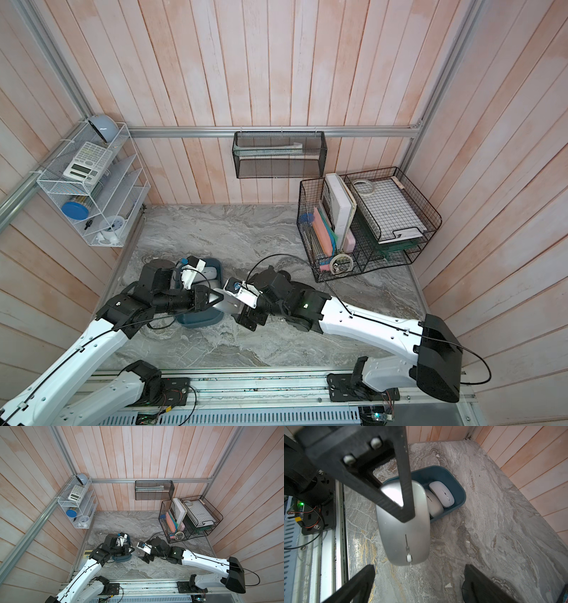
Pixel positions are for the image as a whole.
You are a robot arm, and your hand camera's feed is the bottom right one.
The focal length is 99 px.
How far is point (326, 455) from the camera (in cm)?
6.1
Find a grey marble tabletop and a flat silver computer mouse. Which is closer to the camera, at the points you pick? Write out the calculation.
Grey marble tabletop: pixel (484, 533), depth ~ 33.3 cm
Flat silver computer mouse: pixel (403, 525), depth ~ 10.6 cm
Depths: 10.6 < 33.3
Answer: flat silver computer mouse
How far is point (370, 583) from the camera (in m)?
0.09
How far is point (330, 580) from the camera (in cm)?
22.5
